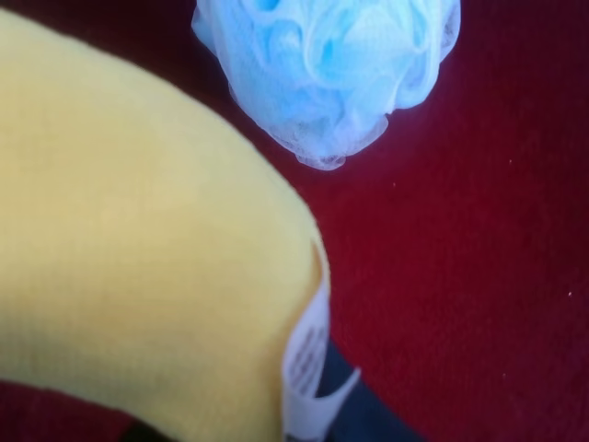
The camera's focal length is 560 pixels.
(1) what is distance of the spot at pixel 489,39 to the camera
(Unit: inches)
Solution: Around 14.1 in.
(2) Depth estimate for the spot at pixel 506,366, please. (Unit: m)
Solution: Around 0.340 m.
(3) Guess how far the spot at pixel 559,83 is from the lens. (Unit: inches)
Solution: Around 14.1 in.
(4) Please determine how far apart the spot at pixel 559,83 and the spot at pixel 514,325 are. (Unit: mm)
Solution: Around 154 mm.
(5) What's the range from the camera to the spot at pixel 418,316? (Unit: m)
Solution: Around 0.340 m.
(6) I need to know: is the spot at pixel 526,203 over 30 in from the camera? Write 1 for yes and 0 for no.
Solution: 0
